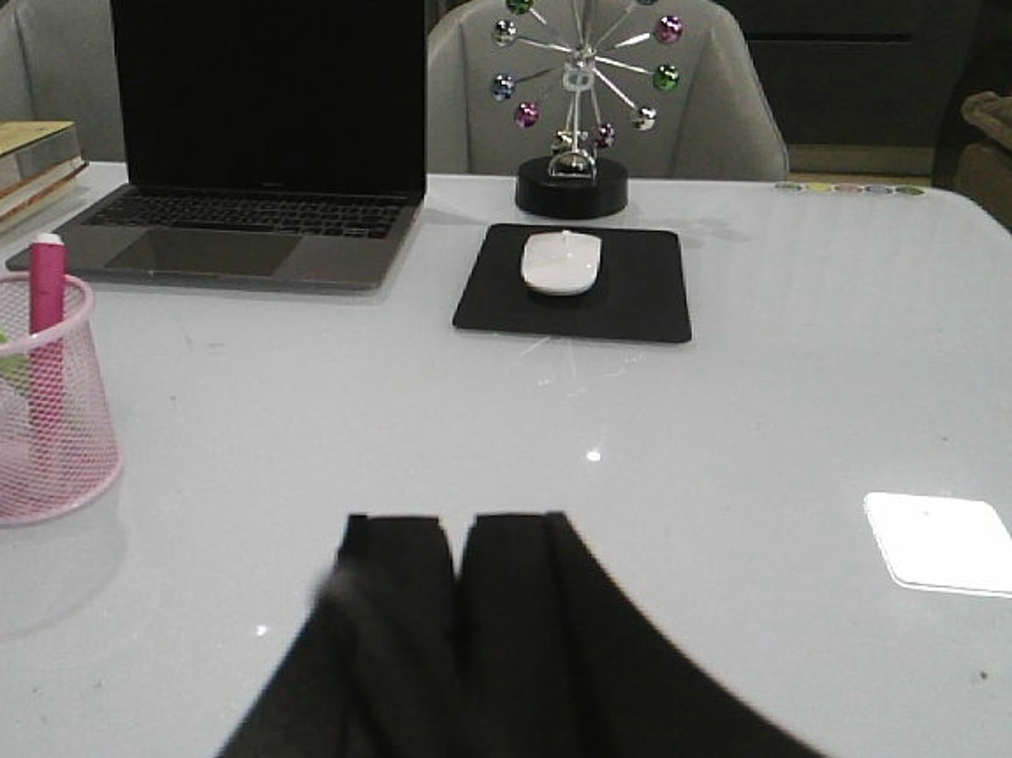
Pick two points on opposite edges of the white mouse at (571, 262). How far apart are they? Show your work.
Physical size ~ 5.8 cm
Endpoints: (521, 262), (599, 262)
Apparent size = 599 - 521 = 78 px
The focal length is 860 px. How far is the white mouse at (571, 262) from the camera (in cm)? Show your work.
Distance = focal length * physical size / apparent size = 860 * 5.8 / 78 = 63.9 cm
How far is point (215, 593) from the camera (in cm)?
38.6
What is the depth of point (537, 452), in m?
0.475
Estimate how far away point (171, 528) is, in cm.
42.5
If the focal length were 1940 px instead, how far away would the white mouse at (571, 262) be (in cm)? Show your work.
Distance = focal length * physical size / apparent size = 1940 * 5.8 / 78 = 144.3 cm
